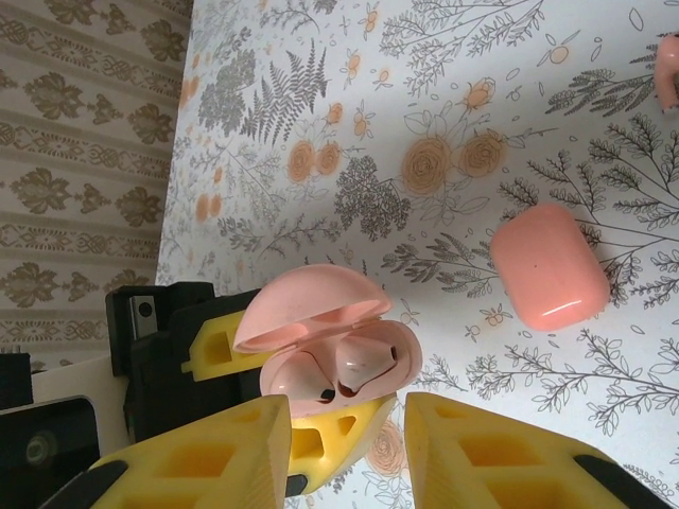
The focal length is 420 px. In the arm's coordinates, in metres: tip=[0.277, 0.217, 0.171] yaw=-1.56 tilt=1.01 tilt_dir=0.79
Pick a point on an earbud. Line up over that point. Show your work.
Earbud: pixel (364, 357)
Where the gripper would land: (592, 370)
Offset right in the picture ≈ -0.008 m
Offset up in the picture ≈ 0.011 m
Picture right, in the arm's axes = (cos(yaw), sin(yaw)) = (cos(-1.56), sin(-1.56)) = (0.011, -1.000)
Picture up, in the arm's axes = (-sin(yaw), cos(yaw)) = (1.000, 0.011)
Move = offset right * picture right + offset up * picture up = -0.008 * (0.011, -1.000) + 0.011 * (1.000, 0.011) = (0.011, 0.008) m
New position = tip + move = (0.277, 0.217) + (0.011, 0.008) = (0.288, 0.225) m
Distance to move = sqrt(0.011^2 + 0.008^2) = 0.014 m
Lined up before moving (within 0.02 m)? 0.014 < 0.02, so yes
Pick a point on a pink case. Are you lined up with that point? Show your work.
Pink case: pixel (555, 281)
Where the gripper would land: (592, 370)
Offset right in the picture ≈ -0.004 m
Offset up in the picture ≈ 0.041 m
Picture right, in the arm's axes = (cos(yaw), sin(yaw)) = (cos(-1.56), sin(-1.56)) = (0.011, -1.000)
Picture up, in the arm's axes = (-sin(yaw), cos(yaw)) = (1.000, 0.011)
Move = offset right * picture right + offset up * picture up = -0.004 * (0.011, -1.000) + 0.041 * (1.000, 0.011) = (0.041, 0.004) m
New position = tip + move = (0.277, 0.217) + (0.041, 0.004) = (0.318, 0.221) m
Distance to move = sqrt(0.041^2 + 0.004^2) = 0.041 m
Lined up (within 0.02 m)? 0.041 >= 0.02, so no
